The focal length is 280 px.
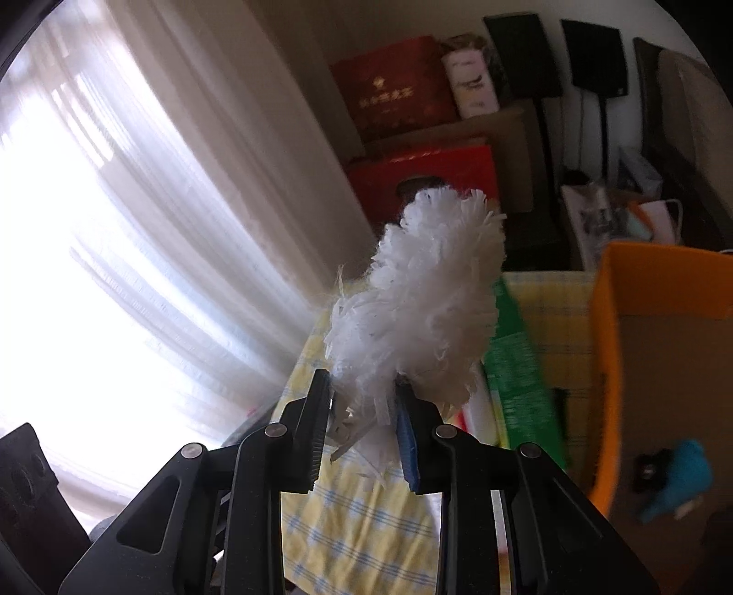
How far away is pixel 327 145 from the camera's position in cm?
41.9

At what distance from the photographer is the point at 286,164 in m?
0.394

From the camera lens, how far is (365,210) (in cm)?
62.2

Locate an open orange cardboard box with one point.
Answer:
(664,321)

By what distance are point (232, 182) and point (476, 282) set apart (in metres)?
0.292

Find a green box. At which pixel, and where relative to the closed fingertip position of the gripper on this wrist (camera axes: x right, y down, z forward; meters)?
[516,379], offset (0.115, 0.019, 0.050)

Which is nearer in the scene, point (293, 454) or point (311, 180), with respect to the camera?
point (293, 454)

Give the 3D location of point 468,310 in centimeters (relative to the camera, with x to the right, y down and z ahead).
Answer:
(4.5, 0.3, 11.0)

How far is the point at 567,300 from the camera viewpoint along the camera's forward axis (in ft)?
0.809

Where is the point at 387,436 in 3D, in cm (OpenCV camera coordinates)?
(1.1, 5.0, 9.8)

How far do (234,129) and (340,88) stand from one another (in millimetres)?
293

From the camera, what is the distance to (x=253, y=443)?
6.7cm

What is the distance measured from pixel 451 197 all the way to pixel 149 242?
36.8 centimetres

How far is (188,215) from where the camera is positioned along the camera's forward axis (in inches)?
12.00

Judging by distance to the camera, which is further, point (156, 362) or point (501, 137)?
point (501, 137)

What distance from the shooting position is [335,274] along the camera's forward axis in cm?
51.0

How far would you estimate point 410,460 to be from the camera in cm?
6.7

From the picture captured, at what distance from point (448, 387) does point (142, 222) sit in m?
0.386

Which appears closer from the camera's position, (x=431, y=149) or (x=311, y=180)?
(x=311, y=180)
